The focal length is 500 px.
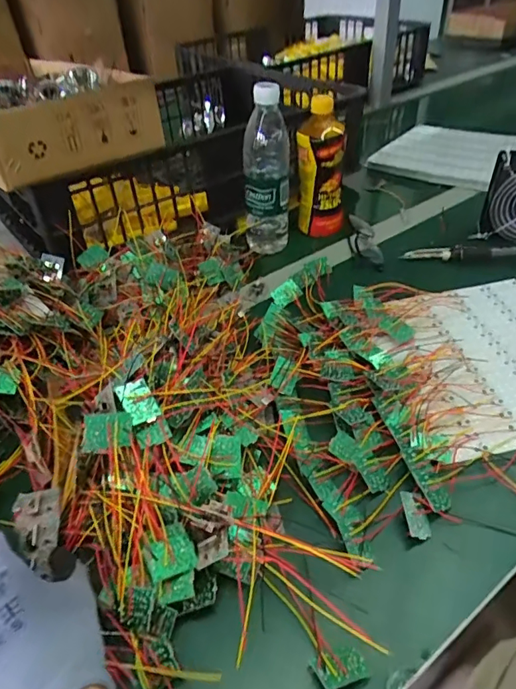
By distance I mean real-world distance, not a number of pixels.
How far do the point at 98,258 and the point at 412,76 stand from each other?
3.682ft

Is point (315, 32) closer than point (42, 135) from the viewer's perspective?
No

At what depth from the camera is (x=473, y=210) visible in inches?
31.18

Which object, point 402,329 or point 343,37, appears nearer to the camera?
point 402,329

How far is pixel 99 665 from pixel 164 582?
0.074 m

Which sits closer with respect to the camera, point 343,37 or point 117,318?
point 117,318

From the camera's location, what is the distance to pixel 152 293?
610 millimetres

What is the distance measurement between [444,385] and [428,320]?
0.119m

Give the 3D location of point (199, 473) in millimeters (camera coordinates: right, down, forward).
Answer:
(-46, 102, 394)

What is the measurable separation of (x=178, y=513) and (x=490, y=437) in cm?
30.2

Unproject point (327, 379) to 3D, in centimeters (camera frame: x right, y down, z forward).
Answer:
(7.0, 3.5, 50.6)

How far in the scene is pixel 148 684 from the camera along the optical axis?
0.327 meters

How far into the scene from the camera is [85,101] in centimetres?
55.1

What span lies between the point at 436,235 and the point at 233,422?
0.470m

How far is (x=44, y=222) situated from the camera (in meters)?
0.628

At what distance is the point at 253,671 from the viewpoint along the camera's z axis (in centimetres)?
34.4

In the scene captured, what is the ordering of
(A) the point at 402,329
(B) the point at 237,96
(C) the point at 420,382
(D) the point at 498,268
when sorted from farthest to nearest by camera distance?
(B) the point at 237,96 > (D) the point at 498,268 > (A) the point at 402,329 > (C) the point at 420,382

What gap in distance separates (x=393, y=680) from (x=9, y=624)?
250mm

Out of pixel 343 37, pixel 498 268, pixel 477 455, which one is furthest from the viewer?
pixel 343 37

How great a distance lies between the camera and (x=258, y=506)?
40.6cm

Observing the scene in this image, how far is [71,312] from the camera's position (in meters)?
0.575

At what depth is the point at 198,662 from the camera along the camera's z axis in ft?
1.156

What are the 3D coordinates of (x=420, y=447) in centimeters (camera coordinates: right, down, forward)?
(14.7, 9.3, 45.1)
